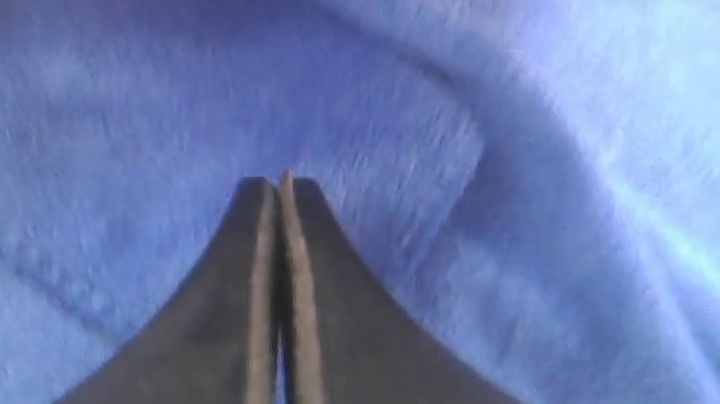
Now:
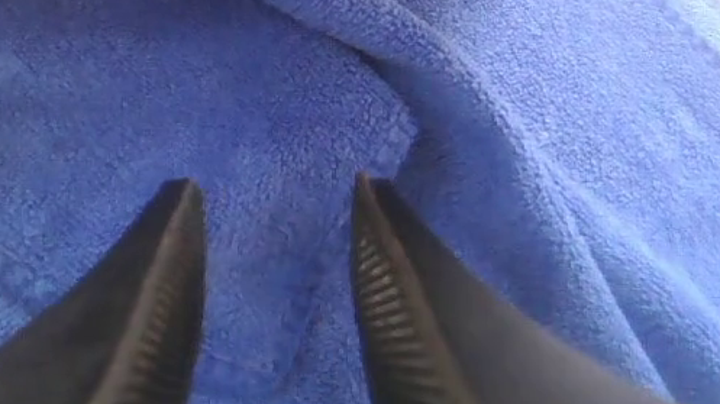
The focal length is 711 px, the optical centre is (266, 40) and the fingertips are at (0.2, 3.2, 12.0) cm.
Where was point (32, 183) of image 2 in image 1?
[90, 191]
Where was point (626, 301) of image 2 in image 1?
[701, 334]
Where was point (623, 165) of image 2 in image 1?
[695, 188]
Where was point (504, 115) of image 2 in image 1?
[576, 132]
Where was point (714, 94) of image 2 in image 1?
out of view
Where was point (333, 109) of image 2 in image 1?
[398, 121]
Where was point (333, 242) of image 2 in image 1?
[399, 261]
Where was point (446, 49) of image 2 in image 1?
[515, 61]
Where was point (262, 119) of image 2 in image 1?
[323, 129]
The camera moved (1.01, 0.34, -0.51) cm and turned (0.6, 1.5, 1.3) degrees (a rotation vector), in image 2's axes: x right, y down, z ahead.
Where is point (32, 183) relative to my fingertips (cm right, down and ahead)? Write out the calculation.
In image 1: (90, 191)
Lens distortion: small
Corrected for the turn = (90, 191) rotated by (-0.6, -1.5, -1.3) degrees = (73, 204)
Shift in x = 73 - 32 = 41 px
Pixels from centre = 73 - 266 = -193 px
Depth = (focal length * move right - pixels from centre * move ahead) / shift = (711 * 1.01 - (-193) * (-0.51)) / 41 = (718.11 - 98.43) / 41 = 619.68 / 41 = 15.1 cm
Right of the camera = (x - centre x) * depth / focal length = (32 - 266) * 15.1 / 711 = -5.0 cm
Down from the camera = (y - centre y) * depth / focal length = (183 - 40) * 15.1 / 711 = 3.0 cm
From the fingertips = (right, down, depth) - fingertips = (-5.0, 3.0, 15.1) - (0.2, 3.2, 12.0) = (-5.2, -0.2, 3.1) cm
Between the fingers? no
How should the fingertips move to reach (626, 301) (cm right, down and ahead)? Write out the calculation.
In image 1: (701, 334)
Lens distortion: small
Corrected for the turn = (701, 334) rotated by (-0.6, -1.5, -1.3) degrees = (684, 328)
Shift in x = 684 - 626 = 58 px
Pixels from centre = 684 - 266 = 418 px
Depth = (focal length * move right - pixels from centre * move ahead) / shift = (711 * 1.01 - 418 * (-0.51)) / 58 = (718.11 - (-213.18)) / 58 = 931.29 / 58 = 16.1 cm
Right of the camera = (x - centre x) * depth / focal length = (626 - 266) * 16.1 / 711 = 8.2 cm
Down from the camera = (y - centre y) * depth / focal length = (301 - 40) * 16.1 / 711 = 5.9 cm
From the fingertips = (right, down, depth) - fingertips = (8.2, 5.9, 16.1) - (0.2, 3.2, 12.0) = (8.0, 2.7, 4.1) cm
Between the fingers? no
